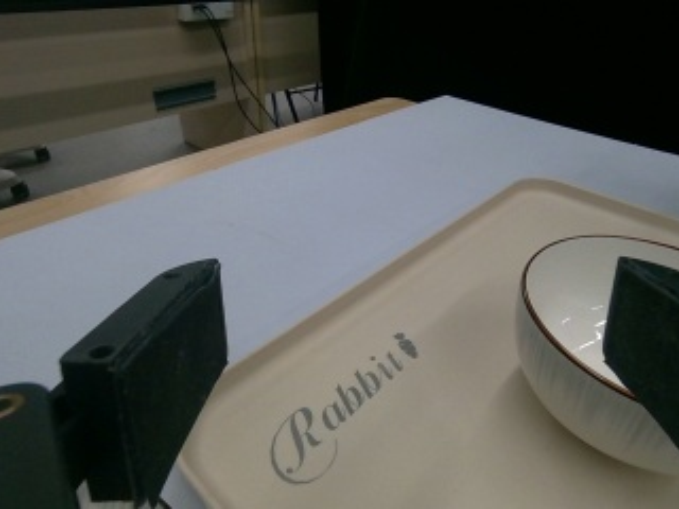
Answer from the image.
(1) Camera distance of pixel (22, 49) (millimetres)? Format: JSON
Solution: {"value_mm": 1140}
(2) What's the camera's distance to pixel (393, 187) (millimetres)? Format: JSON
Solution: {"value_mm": 420}
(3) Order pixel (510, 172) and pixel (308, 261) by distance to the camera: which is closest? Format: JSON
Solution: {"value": "pixel (308, 261)"}
